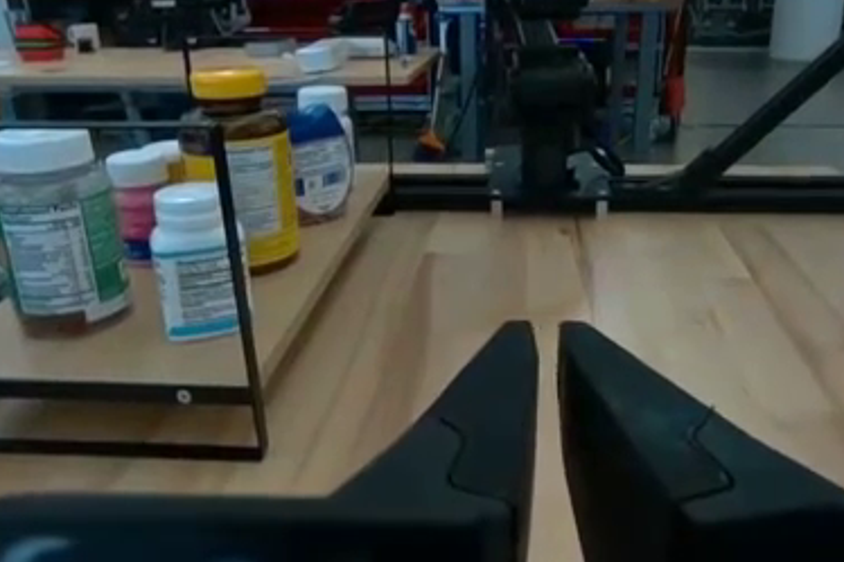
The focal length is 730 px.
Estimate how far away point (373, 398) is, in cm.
44.1
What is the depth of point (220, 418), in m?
0.416
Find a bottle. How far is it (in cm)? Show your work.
Location: (50, 226)
Edge pixels: (37, 130), (72, 321)
Span in the image = sqrt((72 - 37)^2 + (321 - 130)^2) = 194 px
Actual span: about 10.9 cm
Depth = focal length * actual span / span in the image = 730 * 10.9 / 194 = 41.0 cm
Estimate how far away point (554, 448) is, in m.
0.394
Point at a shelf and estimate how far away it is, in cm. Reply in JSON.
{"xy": [102, 346], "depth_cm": 40.9}
